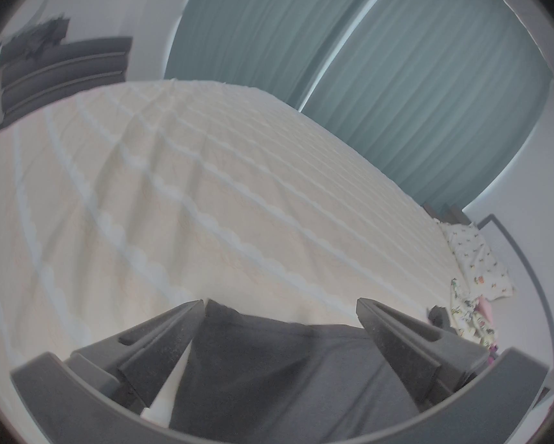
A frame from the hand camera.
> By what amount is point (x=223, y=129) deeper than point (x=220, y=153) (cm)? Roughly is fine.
7 centimeters
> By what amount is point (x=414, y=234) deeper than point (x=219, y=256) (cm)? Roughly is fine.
35 centimeters
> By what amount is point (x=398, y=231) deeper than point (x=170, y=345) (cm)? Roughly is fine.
37 centimeters
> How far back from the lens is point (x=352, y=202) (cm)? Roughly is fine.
38 centimeters
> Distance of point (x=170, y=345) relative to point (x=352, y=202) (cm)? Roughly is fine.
41 centimeters
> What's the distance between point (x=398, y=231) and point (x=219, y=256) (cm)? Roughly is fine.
50 centimeters
